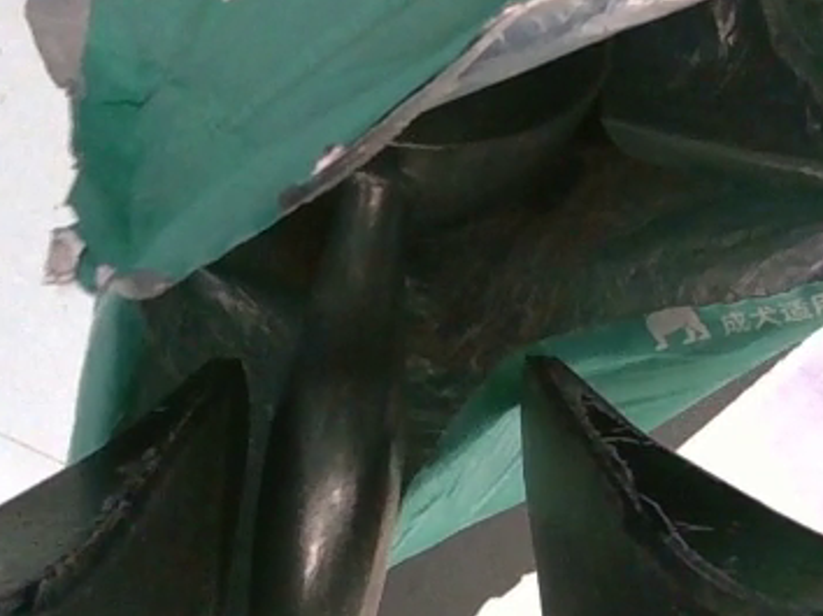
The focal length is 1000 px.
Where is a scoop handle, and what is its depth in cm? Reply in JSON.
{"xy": [328, 482], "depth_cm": 13.5}
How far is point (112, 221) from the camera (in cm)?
9.8
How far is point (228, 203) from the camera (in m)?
0.093
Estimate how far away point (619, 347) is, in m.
0.156
